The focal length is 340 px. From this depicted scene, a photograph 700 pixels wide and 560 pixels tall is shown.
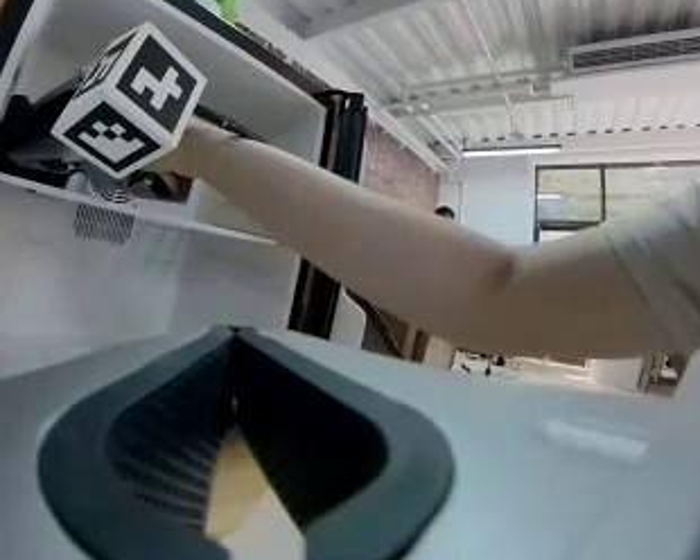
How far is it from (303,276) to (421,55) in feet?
10.42

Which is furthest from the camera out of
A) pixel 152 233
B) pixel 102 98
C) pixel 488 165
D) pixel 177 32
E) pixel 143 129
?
pixel 488 165

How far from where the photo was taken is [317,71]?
2.66m

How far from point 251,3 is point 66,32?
2.44 m

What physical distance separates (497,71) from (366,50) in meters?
1.19

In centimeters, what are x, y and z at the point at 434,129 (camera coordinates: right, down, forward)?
(110.7, -173.0, 404.4)

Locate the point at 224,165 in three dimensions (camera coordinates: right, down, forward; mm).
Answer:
(-100, -92, 259)

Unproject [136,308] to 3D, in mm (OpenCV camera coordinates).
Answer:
(-314, 61, 467)

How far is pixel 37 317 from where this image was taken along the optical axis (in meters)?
0.34

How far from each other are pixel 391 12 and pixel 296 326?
251.6cm

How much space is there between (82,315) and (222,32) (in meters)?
0.42

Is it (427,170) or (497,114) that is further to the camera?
(427,170)

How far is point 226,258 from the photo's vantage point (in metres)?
0.50

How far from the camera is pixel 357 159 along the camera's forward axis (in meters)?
0.44

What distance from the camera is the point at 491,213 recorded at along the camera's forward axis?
455.0cm

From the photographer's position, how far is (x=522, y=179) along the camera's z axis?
4.36 meters

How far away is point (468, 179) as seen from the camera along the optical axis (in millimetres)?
4626

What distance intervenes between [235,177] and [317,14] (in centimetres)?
292.7

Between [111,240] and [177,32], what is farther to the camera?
[111,240]

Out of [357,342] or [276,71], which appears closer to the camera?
[276,71]

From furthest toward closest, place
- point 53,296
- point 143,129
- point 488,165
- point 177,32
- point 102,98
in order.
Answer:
point 488,165
point 53,296
point 177,32
point 143,129
point 102,98

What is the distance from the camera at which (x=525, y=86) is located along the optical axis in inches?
112.60

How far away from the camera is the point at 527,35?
93.47 inches
